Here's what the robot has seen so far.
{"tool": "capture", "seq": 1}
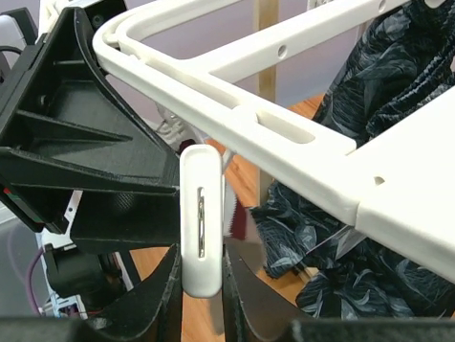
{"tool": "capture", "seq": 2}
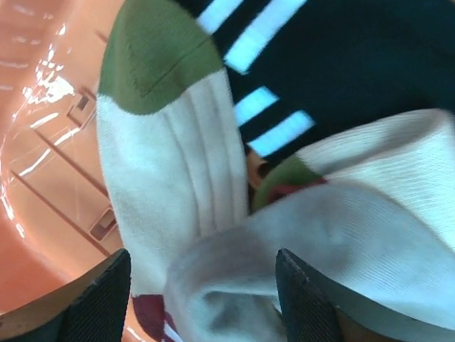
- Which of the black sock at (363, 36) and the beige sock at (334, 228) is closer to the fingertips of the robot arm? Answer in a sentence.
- The beige sock, it's closer.
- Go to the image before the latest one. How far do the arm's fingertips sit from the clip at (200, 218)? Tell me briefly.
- Roughly 0.029 m.
